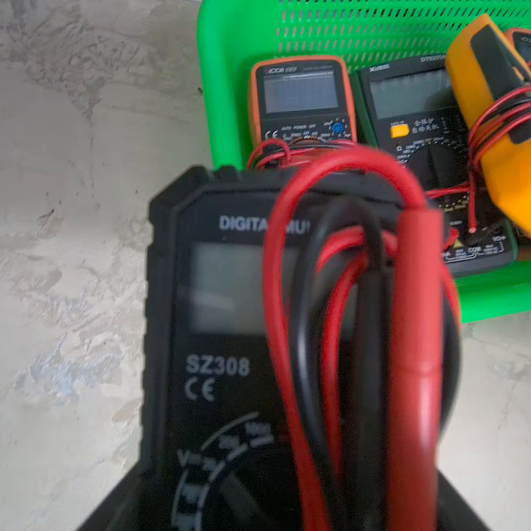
**If a robot correctly reported which side of the black multimeter located at 411,118 the orange multimeter located at 301,102 is on, what did it report, left or right?**
Left

**In standard pixel coordinates, does the black multimeter located at 411,118 have a larger x-coordinate than the orange multimeter located at 301,102?**
Yes

